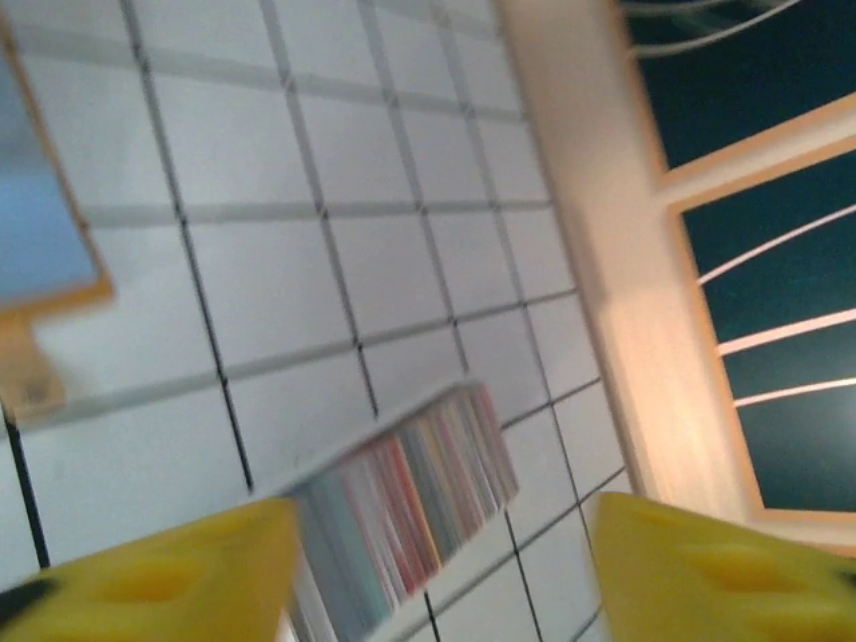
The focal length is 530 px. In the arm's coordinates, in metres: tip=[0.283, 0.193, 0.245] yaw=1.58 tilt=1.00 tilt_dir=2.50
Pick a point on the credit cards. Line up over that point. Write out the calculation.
Credit cards: pixel (401, 522)
Spot straight below the gripper: (113, 495)
Error right in the image ≈ 0.137 m
Error up in the image ≈ -0.018 m
Image right, in the arm's axes = (cos(yaw), sin(yaw)) = (cos(1.58), sin(1.58)) = (-0.009, 1.000)
Image up, in the arm's axes = (-sin(yaw), cos(yaw)) = (-1.000, -0.009)
Move = error right * image right + error up * image up = 0.137 * (-0.009, 1.000) + (-0.018) * (-1.000, -0.009) = (0.017, 0.137) m
Target = tip + move = (0.283, 0.193) + (0.017, 0.137) = (0.300, 0.330) m
Length of the move = sqrt(0.017^2 + 0.137^2) = 0.138 m
Lined up before moving (within 0.02 m)? 0.138 >= 0.02, so no
